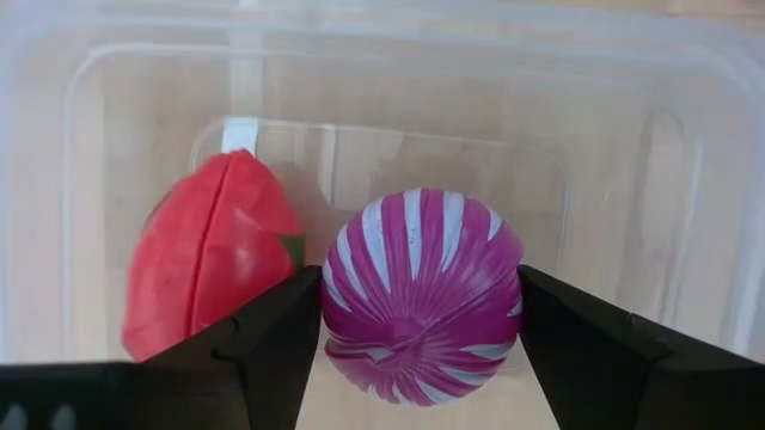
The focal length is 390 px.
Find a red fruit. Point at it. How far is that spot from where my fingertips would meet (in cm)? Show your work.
Where the fingertips would meet: pixel (421, 286), depth ≈ 11.0 cm
Red fruit: pixel (221, 244), depth ≈ 9.6 cm
Forward = object depth − fingertip depth = 9.6 − 11.0 = -1.4 cm
Right of the fingertips ≈ -5.1 cm
Down from the fingertips ≈ -1.3 cm
Distance = √(forward² + right² + down²) = √((-1.4)² + (-5.1)² + (-1.3)²) = 5.4 cm
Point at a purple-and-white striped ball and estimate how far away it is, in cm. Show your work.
Position in the image: (421, 287)
Edge pixels: (421, 189), (421, 405)
Apparent span = 405 − 189 = 216 px
True span ≈ 5.4 cm
Distance from the camera = focal length × true span ÷ apparent span = 390 × 5.4 ÷ 216 = 9.8 cm
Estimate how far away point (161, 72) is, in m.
0.135
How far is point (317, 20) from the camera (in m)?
0.129
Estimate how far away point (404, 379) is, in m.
0.094
